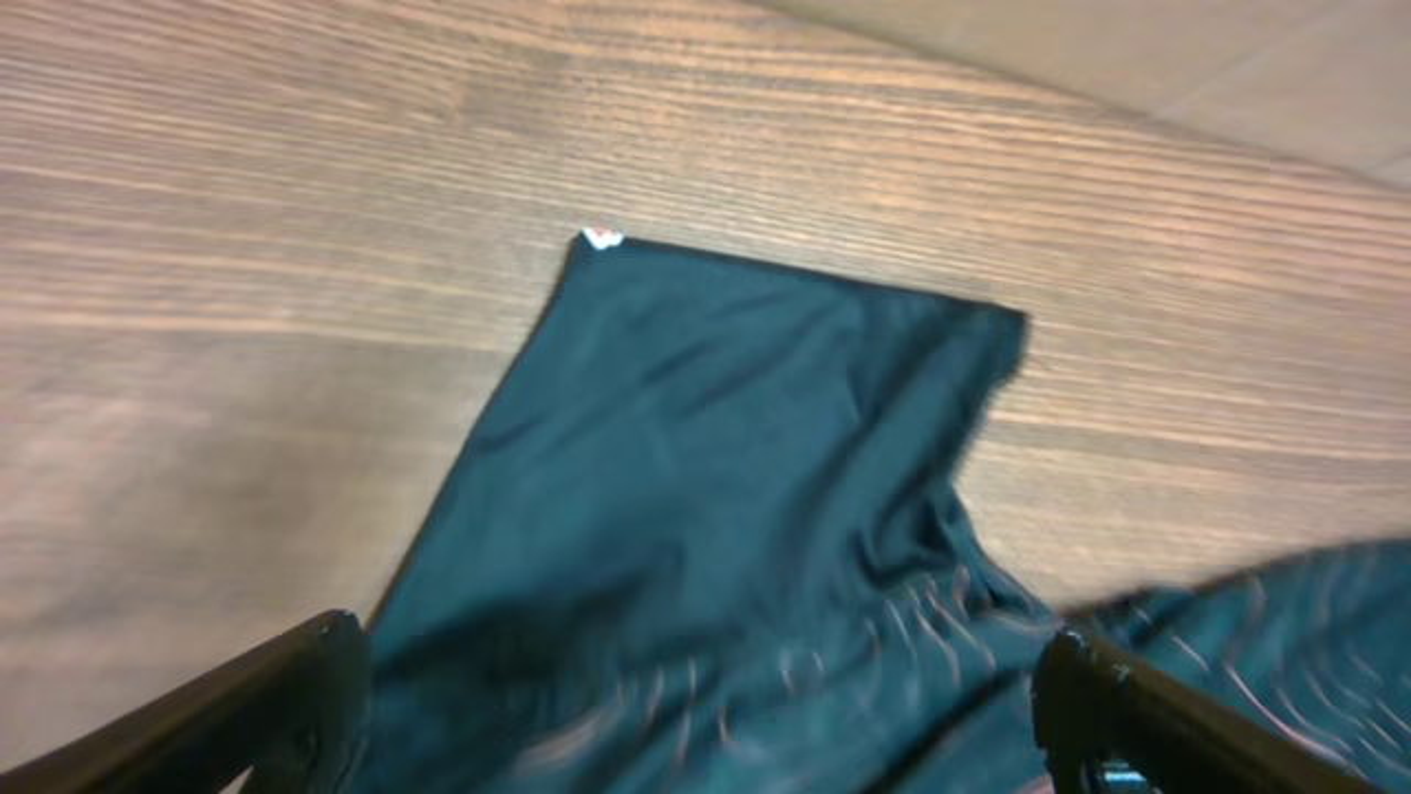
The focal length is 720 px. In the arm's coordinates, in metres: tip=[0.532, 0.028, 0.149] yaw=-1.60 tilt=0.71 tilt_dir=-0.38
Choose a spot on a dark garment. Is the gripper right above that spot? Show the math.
Dark garment: pixel (702, 609)
Spot straight below the gripper: (574, 588)
Offset right in the image: about 0.044 m
Offset up in the image: about -0.007 m
Image right, in the arm's axes = (cos(yaw), sin(yaw)) = (cos(-1.60), sin(-1.60)) = (-0.029, -1.000)
Image up, in the arm's axes = (-sin(yaw), cos(yaw)) = (1.000, -0.029)
Move = offset right * image right + offset up * image up = 0.044 * (-0.029, -1.000) + (-0.007) * (1.000, -0.029) = (-0.008, -0.044) m
New position = tip + move = (0.532, 0.028) + (-0.008, -0.044) = (0.524, -0.016) m
Distance to move = sqrt((-0.008)^2 + (-0.044)^2) = 0.045 m
Lined up (within 0.02 m)? 0.045 >= 0.02, so no
